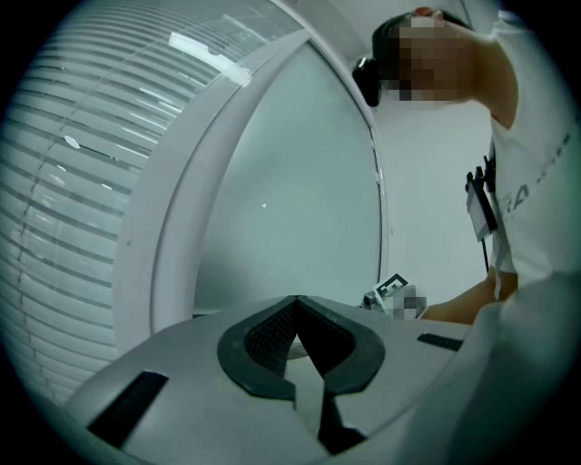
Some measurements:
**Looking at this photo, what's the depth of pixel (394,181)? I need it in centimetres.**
Around 102.4 cm.

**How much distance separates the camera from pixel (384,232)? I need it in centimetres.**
About 82.3 cm.

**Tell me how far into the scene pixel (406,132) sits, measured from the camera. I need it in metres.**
About 1.021 m.

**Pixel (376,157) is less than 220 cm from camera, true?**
Yes.

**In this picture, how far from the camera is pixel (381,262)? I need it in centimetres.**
Around 77.5 cm.

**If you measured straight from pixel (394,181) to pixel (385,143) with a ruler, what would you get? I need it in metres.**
About 0.543 m, straight-line.

